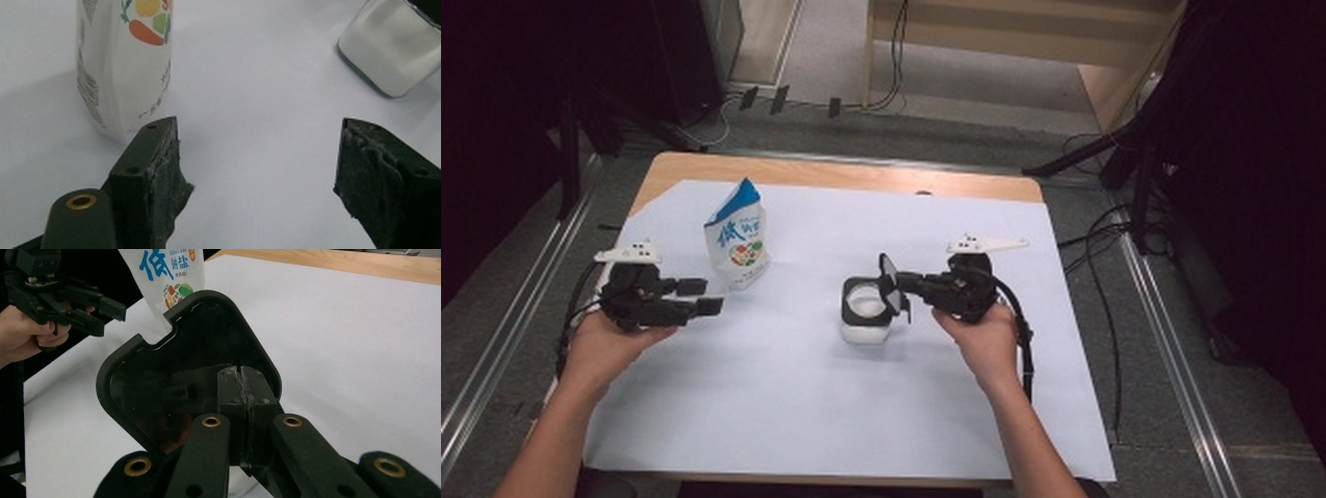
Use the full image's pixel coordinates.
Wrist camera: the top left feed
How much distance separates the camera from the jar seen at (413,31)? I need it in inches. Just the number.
8.8

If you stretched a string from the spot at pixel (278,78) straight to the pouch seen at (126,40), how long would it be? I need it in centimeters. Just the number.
13.2

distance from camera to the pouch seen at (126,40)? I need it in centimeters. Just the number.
13.3

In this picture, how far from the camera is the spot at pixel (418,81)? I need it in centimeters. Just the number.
24.3

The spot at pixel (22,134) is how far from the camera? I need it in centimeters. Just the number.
16.2

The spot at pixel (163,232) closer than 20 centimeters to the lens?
yes

